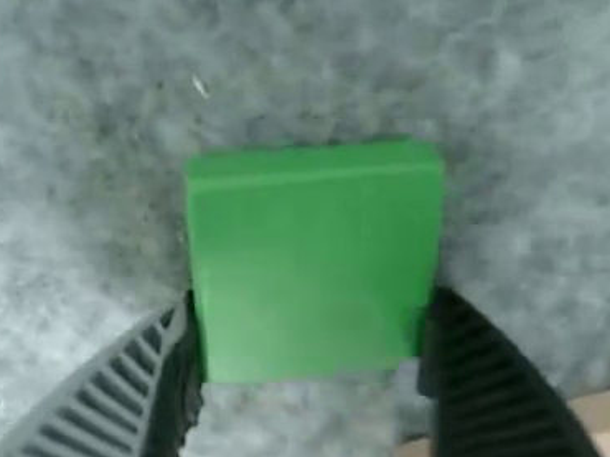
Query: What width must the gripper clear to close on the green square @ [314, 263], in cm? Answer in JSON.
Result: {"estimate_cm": 3.5}
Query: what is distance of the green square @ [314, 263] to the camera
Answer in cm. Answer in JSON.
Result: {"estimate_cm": 10.4}
